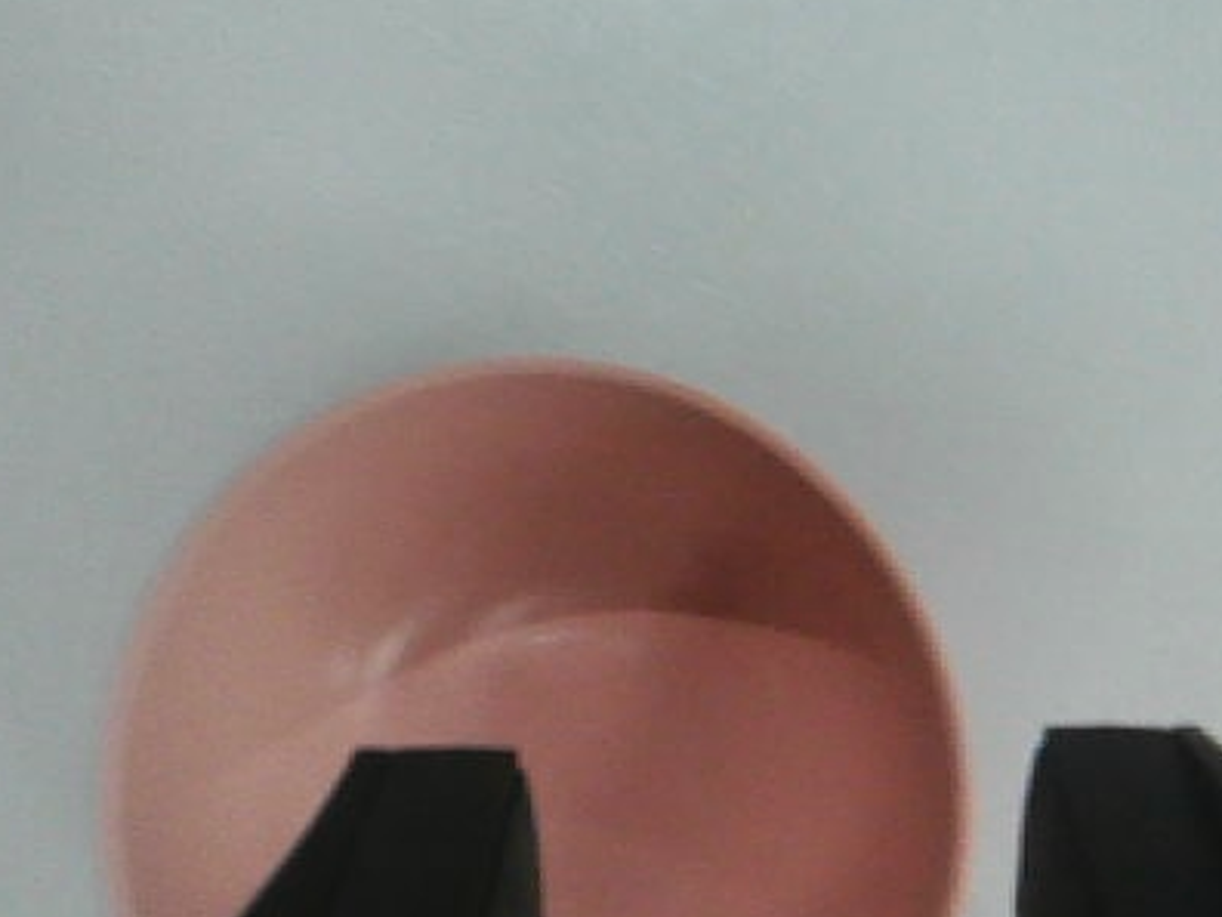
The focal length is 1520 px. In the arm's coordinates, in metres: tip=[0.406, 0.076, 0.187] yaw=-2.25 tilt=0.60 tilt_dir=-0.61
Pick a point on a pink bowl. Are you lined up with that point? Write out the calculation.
Pink bowl: pixel (560, 563)
Going straight down, the gripper lands at: (822, 825)
Offset right in the picture ≈ -0.043 m
Offset up in the picture ≈ 0.044 m
Picture right, in the arm's axes = (cos(yaw), sin(yaw)) = (cos(-2.25), sin(-2.25)) = (-0.628, -0.778)
Picture up, in the arm's axes = (-sin(yaw), cos(yaw)) = (0.778, -0.628)
Move = offset right · picture right + offset up · picture up = -0.043 · (-0.628, -0.778) + 0.044 · (0.778, -0.628) = (0.061, 0.006) m
Goal = tip + move = (0.406, 0.076) + (0.061, 0.006) = (0.467, 0.082) m
Distance to move = √(0.061² + 0.006²) = 0.061 m
Lined up (within 0.02 m)? 0.061 ≥ 0.02, so no
